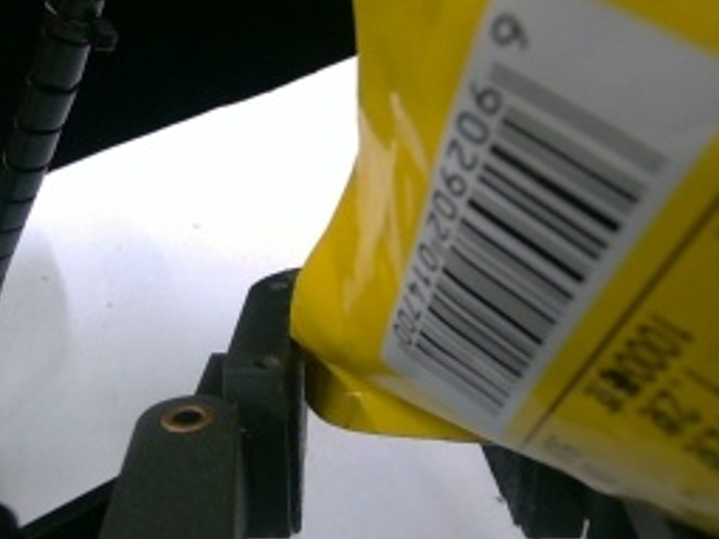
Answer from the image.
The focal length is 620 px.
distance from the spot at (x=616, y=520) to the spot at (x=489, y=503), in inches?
5.2 inches

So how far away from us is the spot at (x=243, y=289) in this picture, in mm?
280 millimetres

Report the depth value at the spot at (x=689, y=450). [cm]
5.0 centimetres

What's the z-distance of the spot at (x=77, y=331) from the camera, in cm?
27.2 centimetres

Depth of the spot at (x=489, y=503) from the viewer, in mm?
198 millimetres

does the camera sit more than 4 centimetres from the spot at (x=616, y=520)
yep

